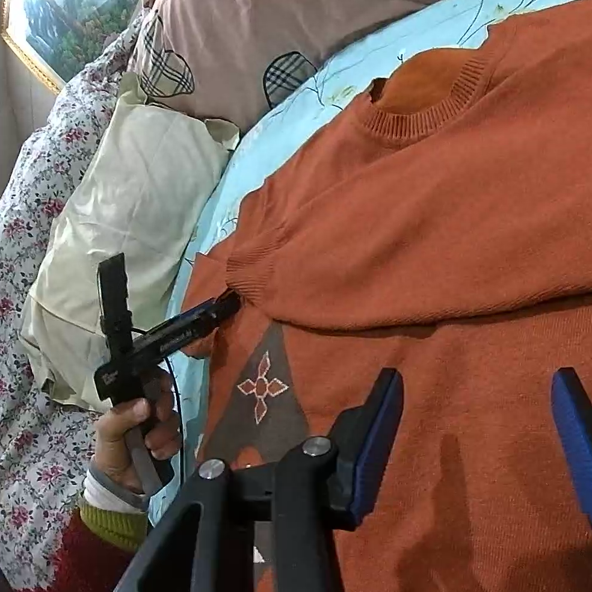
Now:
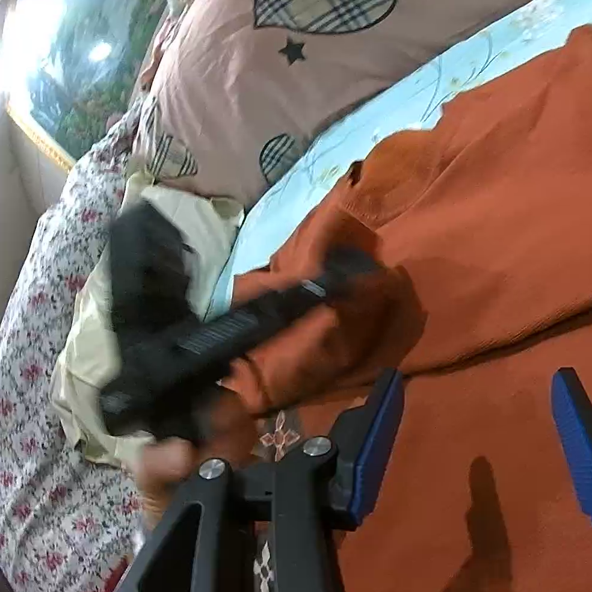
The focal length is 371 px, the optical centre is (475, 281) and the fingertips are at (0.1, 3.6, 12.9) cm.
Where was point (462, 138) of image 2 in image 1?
[513, 61]
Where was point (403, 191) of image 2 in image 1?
[435, 111]
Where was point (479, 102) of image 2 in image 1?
[534, 27]
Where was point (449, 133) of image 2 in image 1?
[497, 55]
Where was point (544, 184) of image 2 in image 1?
out of view
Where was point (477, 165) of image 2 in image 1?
[530, 93]
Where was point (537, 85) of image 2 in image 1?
out of view
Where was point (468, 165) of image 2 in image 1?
[518, 91]
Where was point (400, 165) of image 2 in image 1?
[433, 83]
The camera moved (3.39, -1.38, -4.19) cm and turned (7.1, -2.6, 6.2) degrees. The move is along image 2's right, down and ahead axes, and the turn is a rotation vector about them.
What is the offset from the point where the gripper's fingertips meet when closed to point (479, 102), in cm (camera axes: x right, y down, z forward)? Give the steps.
In image 1: (534, 27)
Lens distortion: too large to triangulate
Estimated depth ≈ 29.5 cm
Right of the camera ≈ 0.3 cm
Down from the camera ≈ -15.5 cm
From the fingertips = (right, down, depth) − fingertips = (0.3, -15.5, 29.5) − (0.1, 3.6, 12.9) = (0.2, -19.1, 16.6) cm
Between the fingers? no
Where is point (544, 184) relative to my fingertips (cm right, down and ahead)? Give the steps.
In image 1: out of view, so can't triangulate
Estimated depth ≈ 22.4 cm
Right of the camera ≈ 4.3 cm
Down from the camera ≈ -6.1 cm
From the fingertips = (right, down, depth) − fingertips = (4.3, -6.1, 22.4) − (0.1, 3.6, 12.9) = (4.2, -9.7, 9.5) cm
Between the fingers? no
